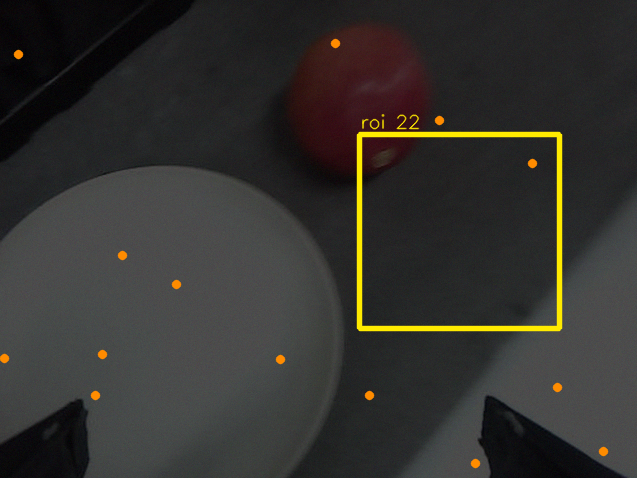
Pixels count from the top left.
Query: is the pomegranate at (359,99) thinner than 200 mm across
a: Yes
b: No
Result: a
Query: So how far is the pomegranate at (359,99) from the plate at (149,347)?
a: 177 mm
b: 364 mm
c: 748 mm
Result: a
